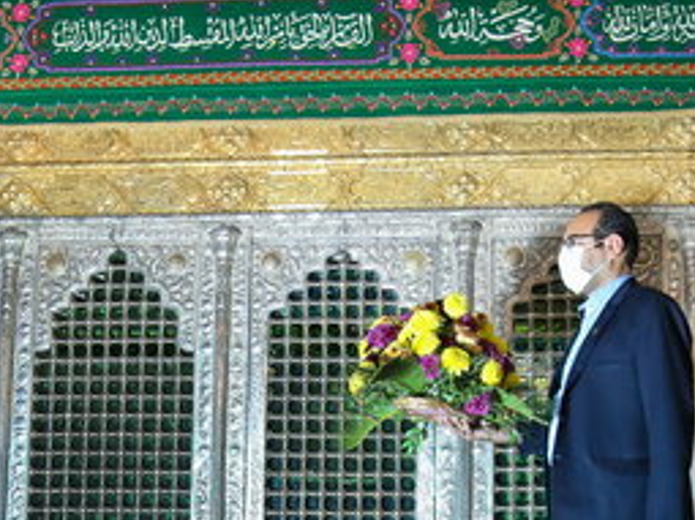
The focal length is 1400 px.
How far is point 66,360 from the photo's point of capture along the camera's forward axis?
201 inches

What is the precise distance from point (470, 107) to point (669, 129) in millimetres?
693

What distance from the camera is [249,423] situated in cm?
492

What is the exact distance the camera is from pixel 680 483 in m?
3.21

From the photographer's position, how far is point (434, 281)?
4.89 meters

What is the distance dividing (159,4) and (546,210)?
1552 millimetres

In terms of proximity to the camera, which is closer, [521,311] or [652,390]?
[652,390]

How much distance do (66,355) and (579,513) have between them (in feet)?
7.77

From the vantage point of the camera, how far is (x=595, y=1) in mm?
4816

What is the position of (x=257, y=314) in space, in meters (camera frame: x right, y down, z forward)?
(-0.31, 0.19, 4.98)

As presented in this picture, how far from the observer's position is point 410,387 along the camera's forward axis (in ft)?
12.3

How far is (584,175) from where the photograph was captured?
4.82 metres

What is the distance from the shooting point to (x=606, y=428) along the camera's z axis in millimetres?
3378

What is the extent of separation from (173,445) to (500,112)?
163cm

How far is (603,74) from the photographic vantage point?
4761mm

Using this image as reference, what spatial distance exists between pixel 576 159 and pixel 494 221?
0.36m

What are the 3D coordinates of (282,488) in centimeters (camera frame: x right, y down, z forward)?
(-23, 80, 488)

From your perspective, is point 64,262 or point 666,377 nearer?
point 666,377

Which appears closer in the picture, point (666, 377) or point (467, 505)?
point (666, 377)

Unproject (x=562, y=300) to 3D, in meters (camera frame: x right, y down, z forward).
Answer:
(0.75, 0.14, 4.84)

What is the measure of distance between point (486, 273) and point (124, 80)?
4.76ft
